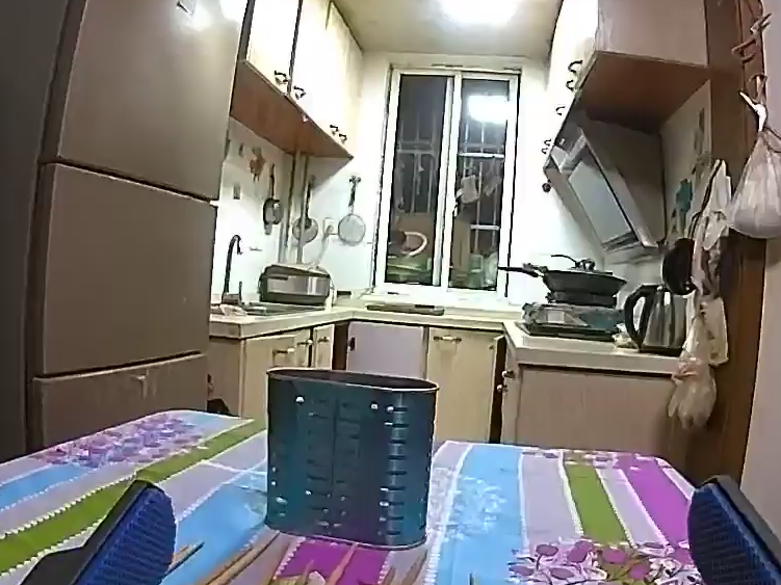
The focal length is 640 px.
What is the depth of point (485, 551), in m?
0.517
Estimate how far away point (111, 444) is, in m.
0.722
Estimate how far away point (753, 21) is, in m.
1.400
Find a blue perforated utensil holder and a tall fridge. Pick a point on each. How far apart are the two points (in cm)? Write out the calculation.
Blue perforated utensil holder: pixel (352, 440), depth ≈ 52.0 cm
Tall fridge: pixel (79, 12), depth ≈ 88.2 cm
Difference in the image plane ≈ 78.6 cm
Depth difference = 88.2 - 52.0 = 36.2 cm
Distance = √(difference in the image plane² + depth difference²) = √(78.6² + 36.2²) = 86.5 cm
